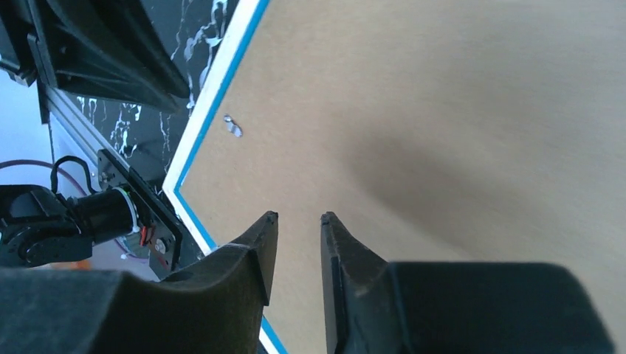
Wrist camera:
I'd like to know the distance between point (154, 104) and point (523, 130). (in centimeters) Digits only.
23.7
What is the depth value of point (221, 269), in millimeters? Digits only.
78
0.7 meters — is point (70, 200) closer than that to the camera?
Yes.
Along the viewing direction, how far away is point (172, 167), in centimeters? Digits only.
31.1
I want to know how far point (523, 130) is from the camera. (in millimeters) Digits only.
137
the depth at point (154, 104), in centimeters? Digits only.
24.0
